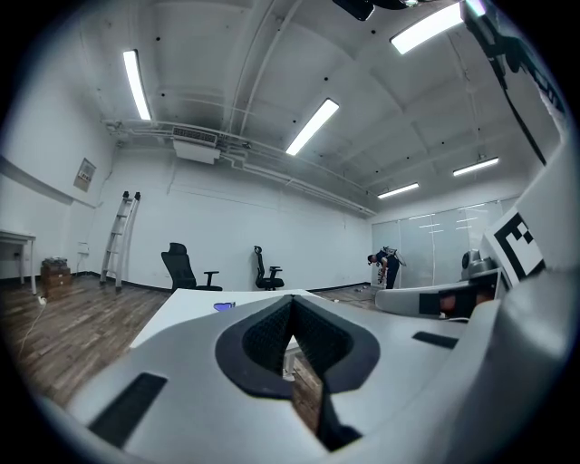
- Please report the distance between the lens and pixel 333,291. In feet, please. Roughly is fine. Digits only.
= 11
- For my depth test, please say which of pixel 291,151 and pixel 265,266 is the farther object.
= pixel 265,266
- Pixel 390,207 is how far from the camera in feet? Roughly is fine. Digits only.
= 14
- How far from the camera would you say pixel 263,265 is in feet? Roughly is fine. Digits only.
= 9
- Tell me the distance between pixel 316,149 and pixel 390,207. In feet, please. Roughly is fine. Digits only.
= 11
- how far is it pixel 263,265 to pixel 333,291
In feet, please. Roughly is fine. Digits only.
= 7
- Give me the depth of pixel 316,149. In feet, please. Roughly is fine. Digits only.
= 10
